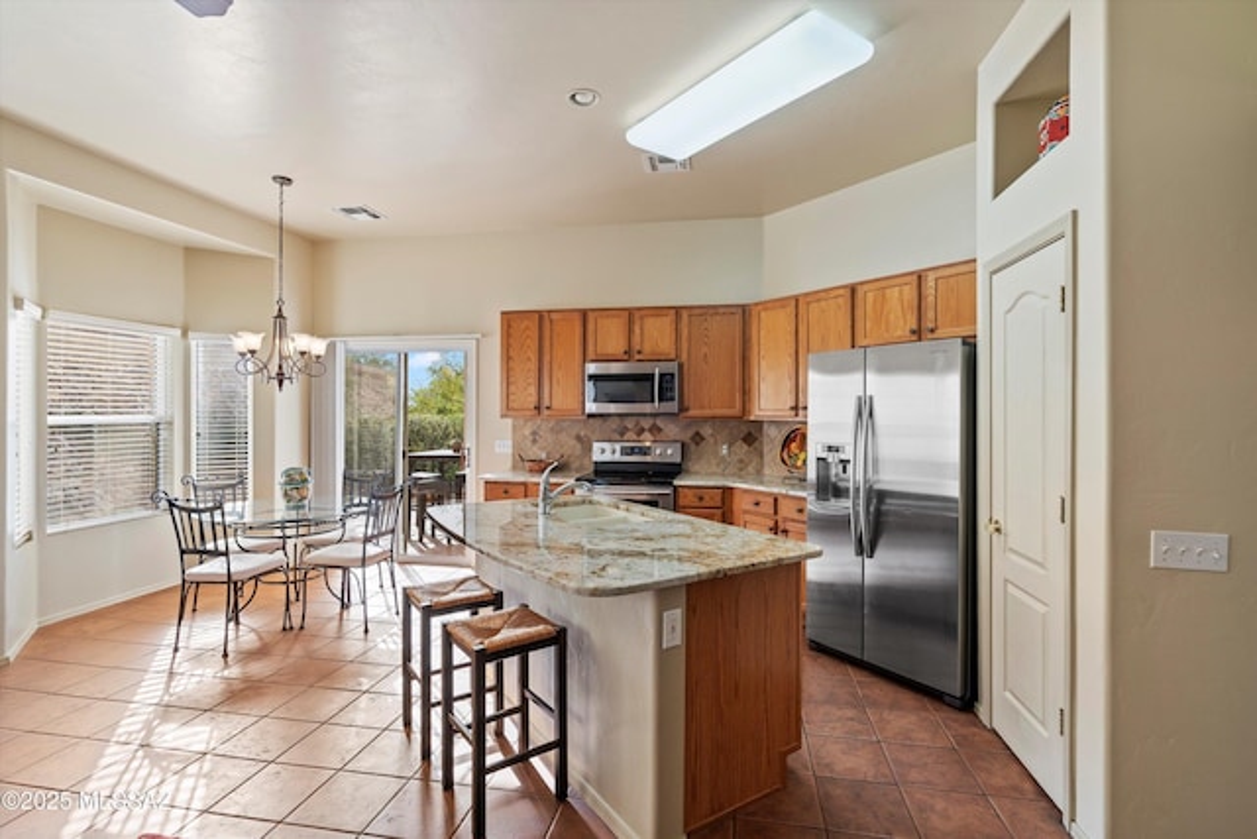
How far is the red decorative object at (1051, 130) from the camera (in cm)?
234.0
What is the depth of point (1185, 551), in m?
1.827
